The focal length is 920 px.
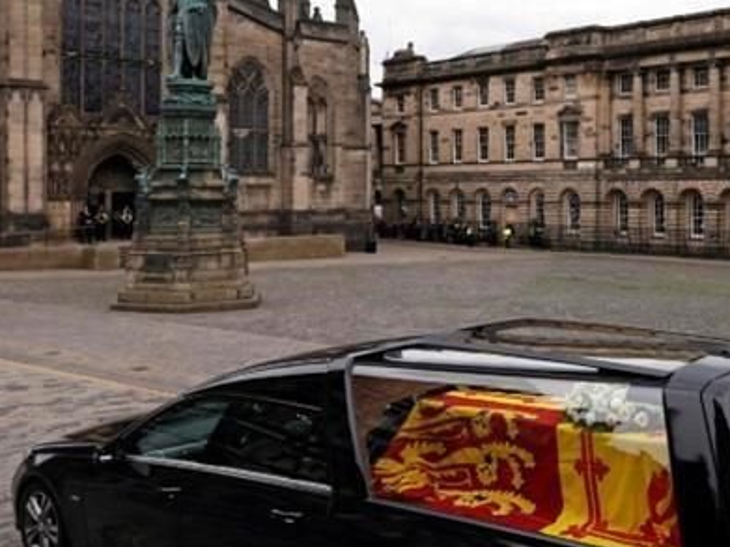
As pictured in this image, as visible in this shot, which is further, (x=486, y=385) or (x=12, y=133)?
(x=12, y=133)

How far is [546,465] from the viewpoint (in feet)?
11.7

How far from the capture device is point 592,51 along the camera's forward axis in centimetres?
4811

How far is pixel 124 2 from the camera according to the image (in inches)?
1651

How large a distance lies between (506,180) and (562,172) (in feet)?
13.9

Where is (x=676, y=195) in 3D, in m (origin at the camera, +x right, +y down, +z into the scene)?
(15.92, -3.99, 44.91)

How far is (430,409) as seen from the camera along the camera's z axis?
3946 millimetres

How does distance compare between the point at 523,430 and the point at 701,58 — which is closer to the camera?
the point at 523,430

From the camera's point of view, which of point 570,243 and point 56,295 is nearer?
point 56,295

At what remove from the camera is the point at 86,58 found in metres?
41.1

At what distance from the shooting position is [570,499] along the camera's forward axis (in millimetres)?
3473

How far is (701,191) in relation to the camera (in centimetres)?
4397

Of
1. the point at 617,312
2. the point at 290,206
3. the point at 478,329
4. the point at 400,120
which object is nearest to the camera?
the point at 478,329

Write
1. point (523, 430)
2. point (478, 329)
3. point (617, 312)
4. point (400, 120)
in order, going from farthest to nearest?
point (400, 120), point (617, 312), point (478, 329), point (523, 430)

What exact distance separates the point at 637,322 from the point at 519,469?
14536 millimetres

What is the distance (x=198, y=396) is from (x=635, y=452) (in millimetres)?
2553

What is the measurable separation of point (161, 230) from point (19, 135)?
18888 millimetres

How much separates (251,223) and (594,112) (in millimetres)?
19290

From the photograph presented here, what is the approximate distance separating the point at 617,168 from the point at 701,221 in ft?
18.6

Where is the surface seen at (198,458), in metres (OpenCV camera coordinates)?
(-0.83, 0.95, 4.96)

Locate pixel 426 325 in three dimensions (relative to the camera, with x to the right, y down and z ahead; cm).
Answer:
(123, 97, 1745)

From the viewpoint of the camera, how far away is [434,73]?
5808 cm

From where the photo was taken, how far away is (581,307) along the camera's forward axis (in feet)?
67.7
